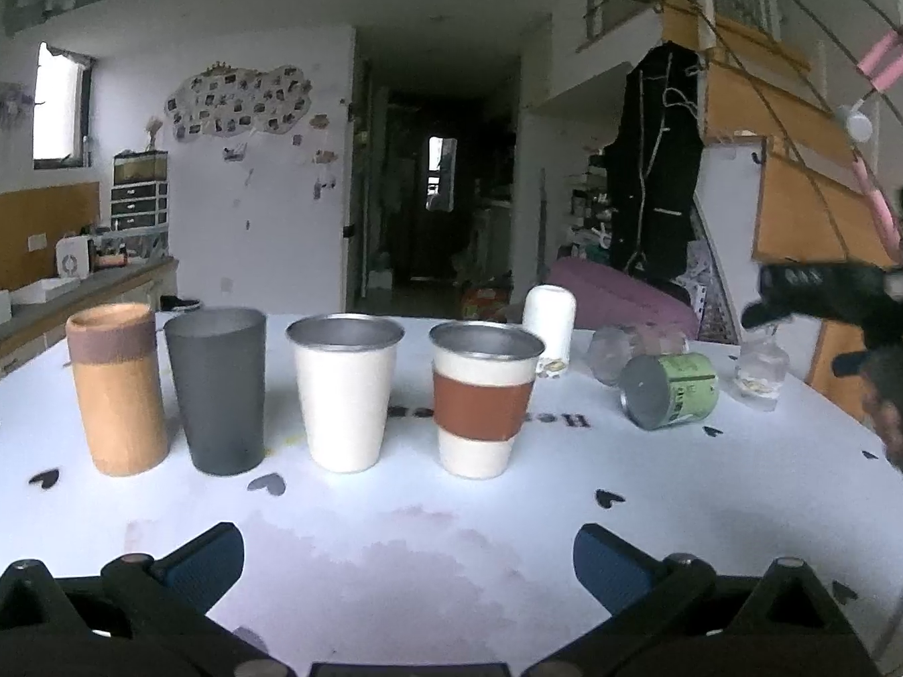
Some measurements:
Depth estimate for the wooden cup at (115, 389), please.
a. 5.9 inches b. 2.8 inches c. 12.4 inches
c
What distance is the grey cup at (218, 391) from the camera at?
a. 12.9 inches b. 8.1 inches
a
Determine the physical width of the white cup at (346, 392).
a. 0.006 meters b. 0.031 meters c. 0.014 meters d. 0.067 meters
d
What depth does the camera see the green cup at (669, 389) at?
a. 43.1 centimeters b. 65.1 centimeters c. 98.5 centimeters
a
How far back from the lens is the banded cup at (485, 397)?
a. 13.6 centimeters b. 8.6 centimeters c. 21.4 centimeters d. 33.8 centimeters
d
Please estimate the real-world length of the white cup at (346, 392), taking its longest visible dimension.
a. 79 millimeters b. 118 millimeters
b
